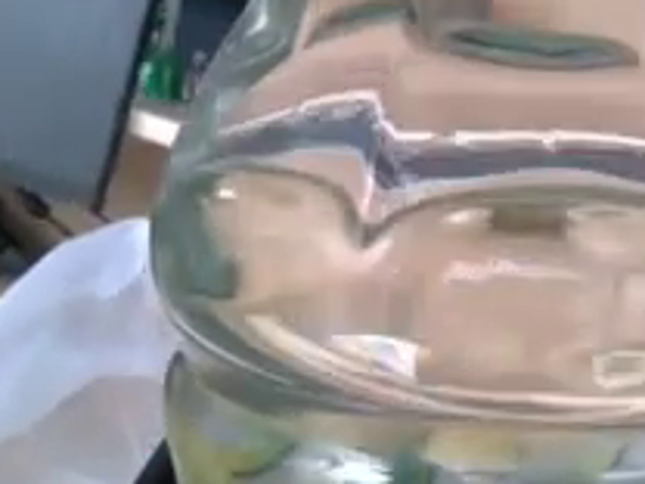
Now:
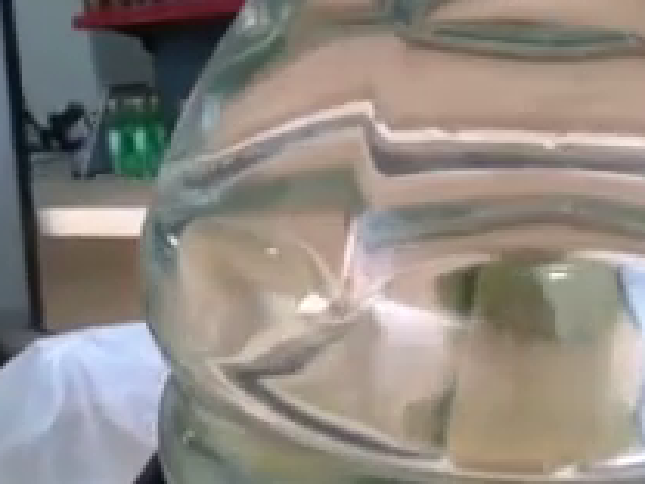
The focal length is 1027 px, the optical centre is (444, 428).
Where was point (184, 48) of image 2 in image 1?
[220, 6]
